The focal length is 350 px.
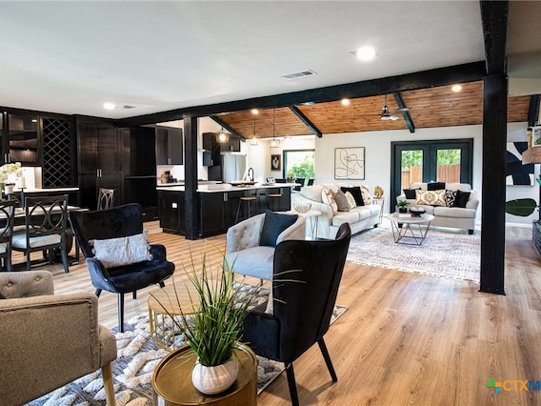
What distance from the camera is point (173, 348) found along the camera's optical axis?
234 cm

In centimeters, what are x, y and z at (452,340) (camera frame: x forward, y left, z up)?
(279, -141, -107)

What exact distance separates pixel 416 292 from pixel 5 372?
3651mm

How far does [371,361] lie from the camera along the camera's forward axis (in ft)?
8.11

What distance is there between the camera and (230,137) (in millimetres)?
10934

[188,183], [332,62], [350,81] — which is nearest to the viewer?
[332,62]

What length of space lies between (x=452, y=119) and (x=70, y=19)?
8.40 m

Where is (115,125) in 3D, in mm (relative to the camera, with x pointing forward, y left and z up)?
(7987, 3524, 1768)

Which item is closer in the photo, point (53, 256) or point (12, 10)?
point (12, 10)

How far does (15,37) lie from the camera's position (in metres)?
2.99

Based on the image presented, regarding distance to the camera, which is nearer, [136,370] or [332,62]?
[136,370]

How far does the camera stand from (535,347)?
2.68 meters

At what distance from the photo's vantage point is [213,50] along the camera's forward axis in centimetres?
340

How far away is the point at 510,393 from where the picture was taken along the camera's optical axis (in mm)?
2153

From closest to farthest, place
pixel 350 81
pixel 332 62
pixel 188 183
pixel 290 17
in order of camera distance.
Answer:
pixel 290 17, pixel 332 62, pixel 350 81, pixel 188 183

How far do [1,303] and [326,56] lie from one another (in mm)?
3377

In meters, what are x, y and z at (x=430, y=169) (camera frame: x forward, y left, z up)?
(9.34, -4.18, 0.88)

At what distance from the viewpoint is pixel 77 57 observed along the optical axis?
3562 mm

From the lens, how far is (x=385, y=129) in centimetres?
980

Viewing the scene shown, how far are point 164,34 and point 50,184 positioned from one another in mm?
5547

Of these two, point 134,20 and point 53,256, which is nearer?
point 134,20

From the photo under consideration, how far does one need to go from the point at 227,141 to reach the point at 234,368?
31.7 ft

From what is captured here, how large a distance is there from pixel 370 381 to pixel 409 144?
8.41m
